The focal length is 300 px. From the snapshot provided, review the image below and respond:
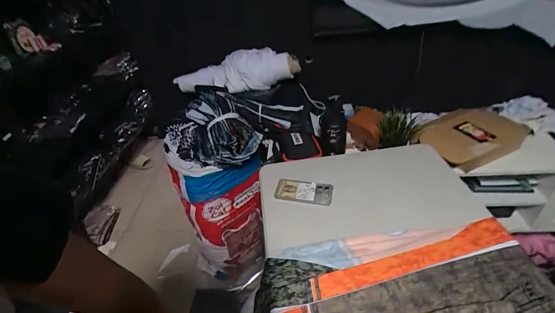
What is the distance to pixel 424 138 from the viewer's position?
3.753 feet

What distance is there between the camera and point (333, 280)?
67.6 centimetres

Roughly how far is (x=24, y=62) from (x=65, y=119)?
31.6 centimetres

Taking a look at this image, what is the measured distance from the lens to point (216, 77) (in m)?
1.201

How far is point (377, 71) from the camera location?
1.293 m

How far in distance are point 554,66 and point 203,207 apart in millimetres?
1445

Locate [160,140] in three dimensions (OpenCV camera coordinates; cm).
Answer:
(-94.5, -13.1, 243.4)

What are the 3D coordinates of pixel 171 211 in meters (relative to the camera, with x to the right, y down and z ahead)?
(-0.685, 0.356, 1.948)

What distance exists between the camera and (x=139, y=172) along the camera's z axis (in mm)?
2262

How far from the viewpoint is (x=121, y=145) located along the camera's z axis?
76.75 inches

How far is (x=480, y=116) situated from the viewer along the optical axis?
3.941 feet

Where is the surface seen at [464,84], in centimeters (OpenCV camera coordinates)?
(77.5, -29.7, 125.2)

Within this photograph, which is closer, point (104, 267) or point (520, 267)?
point (104, 267)

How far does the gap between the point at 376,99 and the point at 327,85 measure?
0.252 m

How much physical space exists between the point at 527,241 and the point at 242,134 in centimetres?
134.3

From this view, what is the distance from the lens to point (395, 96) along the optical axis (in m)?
1.393

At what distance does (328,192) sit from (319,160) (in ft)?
0.582

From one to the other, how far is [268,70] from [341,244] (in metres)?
0.670

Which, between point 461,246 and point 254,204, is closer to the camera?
point 461,246

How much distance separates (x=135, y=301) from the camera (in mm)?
362

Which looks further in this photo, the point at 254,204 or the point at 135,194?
the point at 135,194

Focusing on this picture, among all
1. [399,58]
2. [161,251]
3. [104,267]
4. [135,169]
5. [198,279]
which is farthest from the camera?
[135,169]

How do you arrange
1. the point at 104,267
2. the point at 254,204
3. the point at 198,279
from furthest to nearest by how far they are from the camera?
the point at 198,279
the point at 254,204
the point at 104,267
